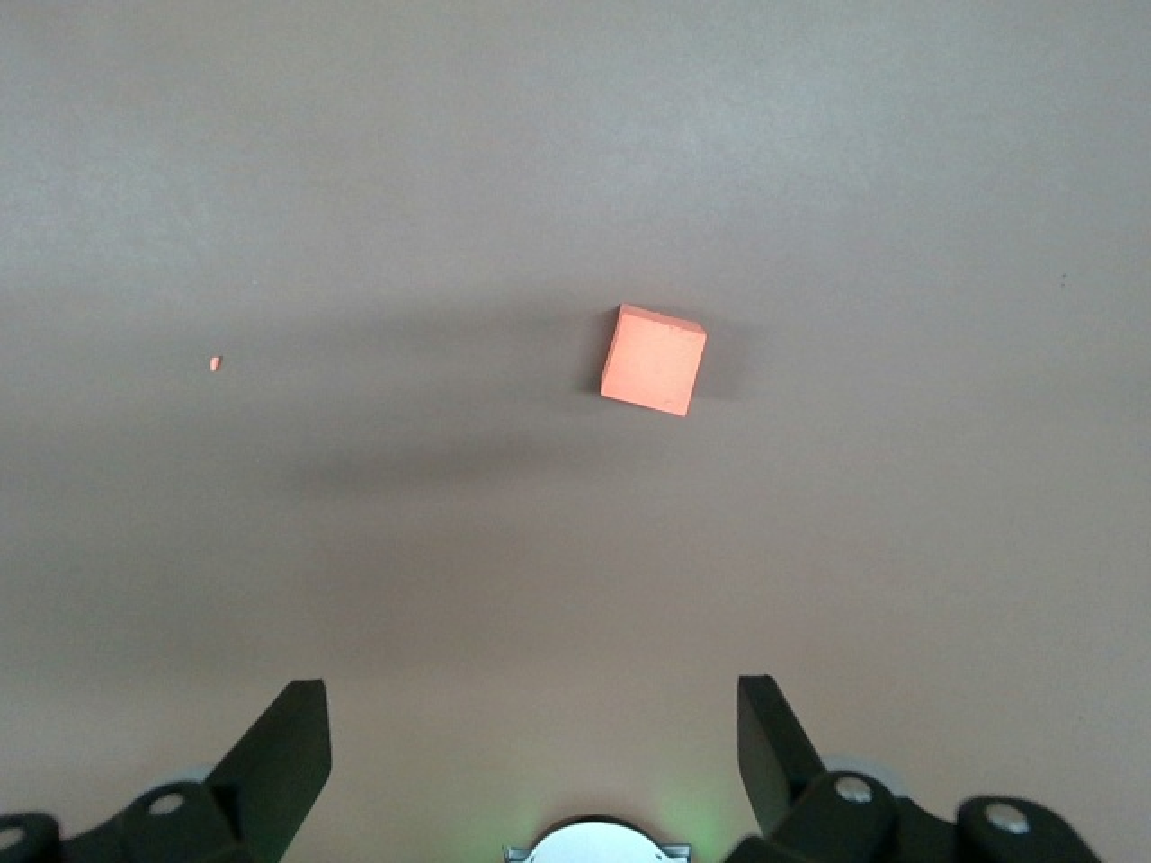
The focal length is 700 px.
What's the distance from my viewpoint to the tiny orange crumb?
55.8 centimeters.

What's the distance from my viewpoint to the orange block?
47.8 centimeters.

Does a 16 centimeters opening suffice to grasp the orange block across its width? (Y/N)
Y.

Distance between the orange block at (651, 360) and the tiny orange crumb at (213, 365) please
35.4 centimeters.

